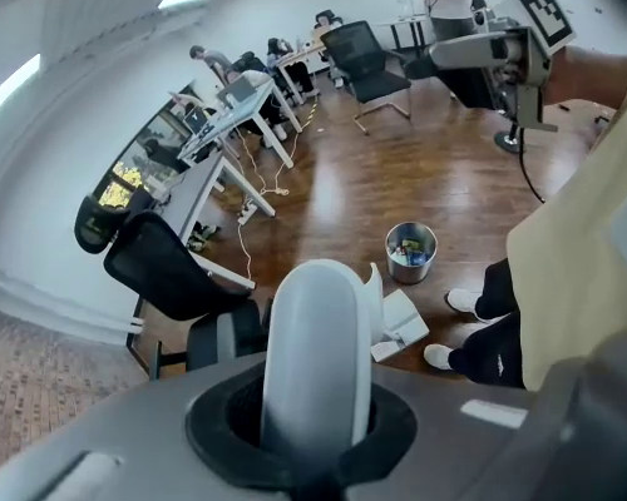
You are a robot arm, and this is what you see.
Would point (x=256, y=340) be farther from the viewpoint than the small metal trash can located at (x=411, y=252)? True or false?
False.
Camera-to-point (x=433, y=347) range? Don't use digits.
Eighty-two centimetres.
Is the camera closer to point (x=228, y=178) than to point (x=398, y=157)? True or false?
False.
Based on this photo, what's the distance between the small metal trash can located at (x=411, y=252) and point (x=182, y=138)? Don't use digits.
Four hundred thirty-three centimetres.
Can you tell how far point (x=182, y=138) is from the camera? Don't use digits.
Two hundred ninety-five centimetres.
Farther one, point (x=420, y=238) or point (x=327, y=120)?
Point (x=327, y=120).
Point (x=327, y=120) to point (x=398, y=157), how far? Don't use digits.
One hundred sixteen centimetres.
